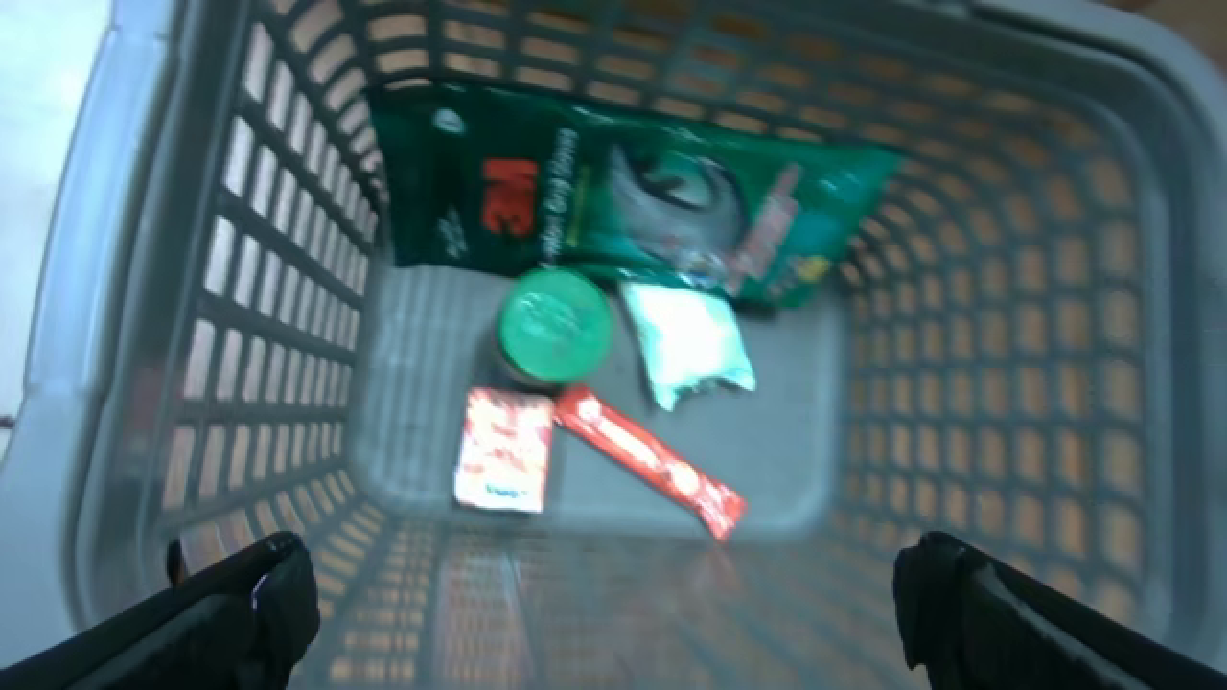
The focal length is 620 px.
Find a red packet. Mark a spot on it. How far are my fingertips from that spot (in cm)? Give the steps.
Where the fingertips would meet: pixel (608, 566), depth ≈ 9.5 cm
Red packet: pixel (585, 414), depth ≈ 43.0 cm
Forward = object depth − fingertip depth = 43.0 − 9.5 = 33.5 cm
Right of the fingertips ≈ -1.9 cm
Down from the fingertips ≈ 1.4 cm
Straight-line distance = √(forward² + right² + down²) = √(33.5² + (-1.9)² + 1.4²) = 33.6 cm
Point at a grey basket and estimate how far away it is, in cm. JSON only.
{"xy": [240, 413], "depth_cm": 24.1}
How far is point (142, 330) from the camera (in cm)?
17.4
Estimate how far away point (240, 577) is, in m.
0.079
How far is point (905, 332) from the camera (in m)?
0.427
